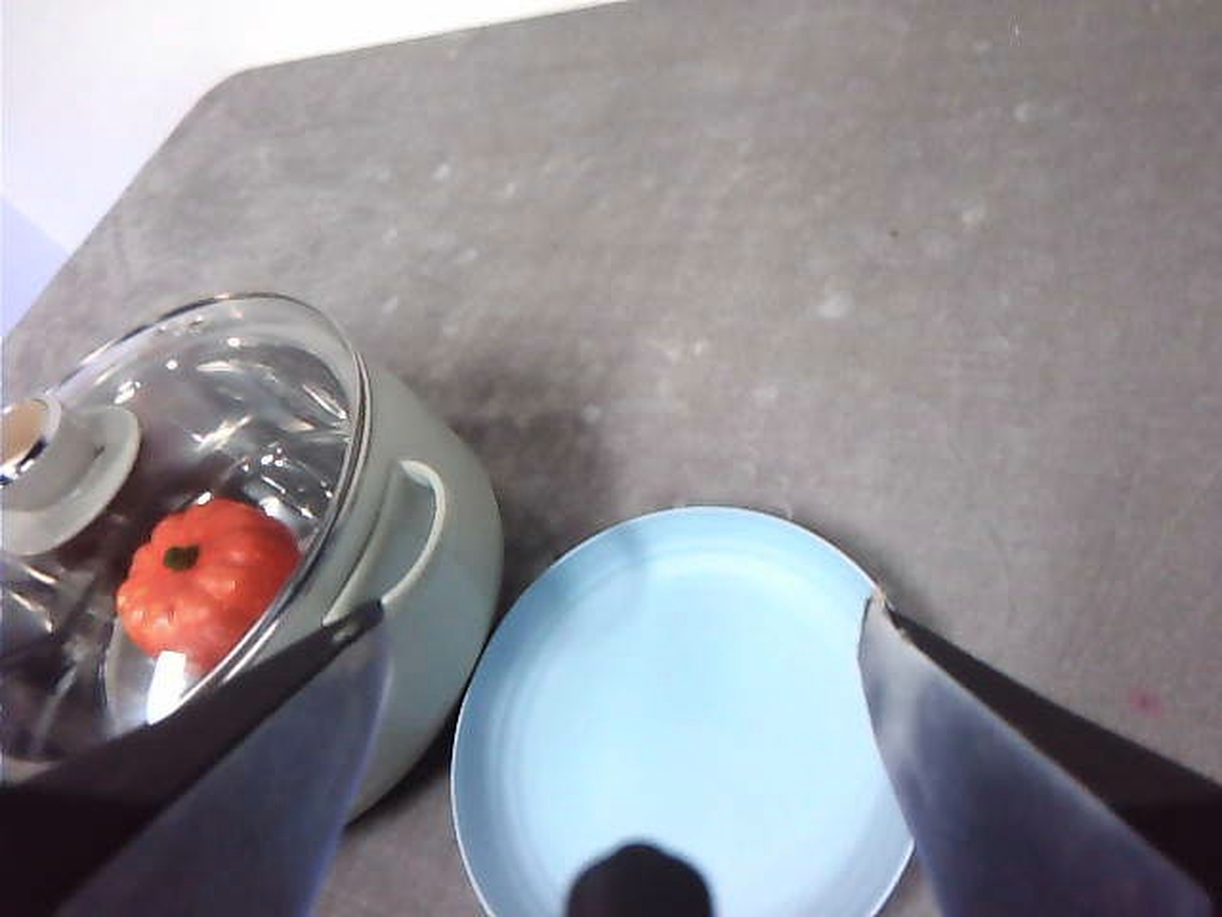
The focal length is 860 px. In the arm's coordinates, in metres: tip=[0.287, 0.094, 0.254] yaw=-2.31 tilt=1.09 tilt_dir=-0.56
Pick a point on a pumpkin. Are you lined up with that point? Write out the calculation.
Pumpkin: at (218, 558)
Where the gripper would land if it went straight down: below the picture
Offset right in the picture ≈ -0.230 m
Offset up in the picture ≈ 0.137 m
Picture right, in the arm's axes = (cos(yaw), sin(yaw)) = (cos(-2.31), sin(-2.31)) = (-0.674, -0.739)
Picture up, in the arm's axes = (-sin(yaw), cos(yaw)) = (0.739, -0.674)
Move = offset right * picture right + offset up * picture up = -0.230 * (-0.674, -0.739) + 0.137 * (0.739, -0.674) = (0.256, 0.078) m
New position = tip + move = (0.287, 0.094) + (0.256, 0.078) = (0.543, 0.172) m
Distance to move = sqrt(0.256^2 + 0.078^2) = 0.268 m
Lined up (within 0.02 m)? 0.268 >= 0.02, so no
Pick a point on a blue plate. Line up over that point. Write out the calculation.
Blue plate: at (663, 698)
Where the gripper would land if it went straight down: below the picture
Offset right in the picture ≈ -0.059 m
Offset up in the picture ≈ 0.091 m
Picture right, in the arm's axes = (cos(yaw), sin(yaw)) = (cos(-2.31), sin(-2.31)) = (-0.674, -0.739)
Picture up, in the arm's axes = (-sin(yaw), cos(yaw)) = (0.739, -0.674)
Move = offset right * picture right + offset up * picture up = -0.059 * (-0.674, -0.739) + 0.091 * (0.739, -0.674) = (0.107, -0.018) m
New position = tip + move = (0.287, 0.094) + (0.107, -0.018) = (0.394, 0.076) m
Distance to move = sqrt(0.107^2 + (-0.018)^2) = 0.109 m
Lined up to begin with (within 0.02 m)? 0.109 >= 0.02, so no
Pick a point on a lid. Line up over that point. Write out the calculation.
Lid: at (231, 400)
Where the gripper would land if it went straight down: below the picture
Offset right in the picture ≈ -0.254 m
Offset up in the picture ≈ 0.233 m
Picture right, in the arm's axes = (cos(yaw), sin(yaw)) = (cos(-2.31), sin(-2.31)) = (-0.674, -0.739)
Picture up, in the arm's axes = (-sin(yaw), cos(yaw)) = (0.739, -0.674)
Move = offset right * picture right + offset up * picture up = -0.254 * (-0.674, -0.739) + 0.233 * (0.739, -0.674) = (0.343, 0.031) m
New position = tip + move = (0.287, 0.094) + (0.343, 0.031) = (0.630, 0.125) m
Distance to move = sqrt(0.343^2 + 0.031^2) = 0.344 m
Lined up to begin with (within 0.02 m)? 0.344 >= 0.02, so no
